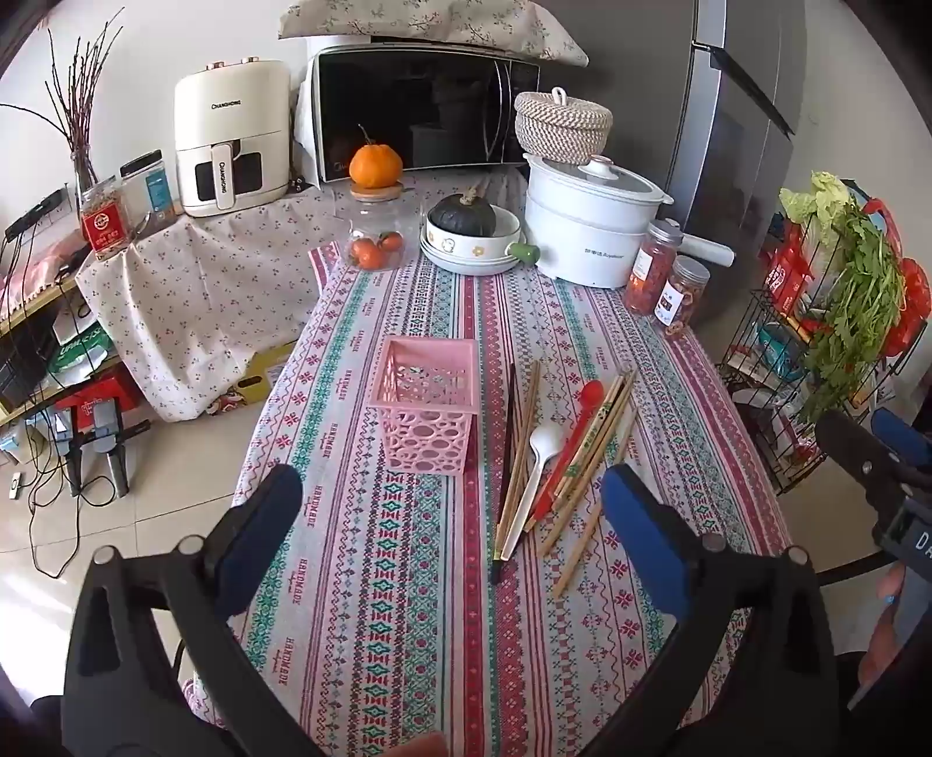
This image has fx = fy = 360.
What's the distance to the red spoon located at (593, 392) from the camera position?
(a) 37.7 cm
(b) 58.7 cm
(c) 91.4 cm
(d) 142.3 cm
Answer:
(a) 37.7 cm
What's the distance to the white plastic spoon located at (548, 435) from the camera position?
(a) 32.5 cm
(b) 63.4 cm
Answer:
(a) 32.5 cm
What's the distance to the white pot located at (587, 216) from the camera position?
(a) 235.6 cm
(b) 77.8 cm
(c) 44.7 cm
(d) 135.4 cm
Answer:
(c) 44.7 cm
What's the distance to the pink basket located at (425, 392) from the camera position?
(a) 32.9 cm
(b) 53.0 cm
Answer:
(a) 32.9 cm
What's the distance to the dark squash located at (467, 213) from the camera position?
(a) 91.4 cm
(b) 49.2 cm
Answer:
(b) 49.2 cm
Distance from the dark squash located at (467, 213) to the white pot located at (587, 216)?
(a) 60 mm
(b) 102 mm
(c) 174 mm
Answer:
(c) 174 mm
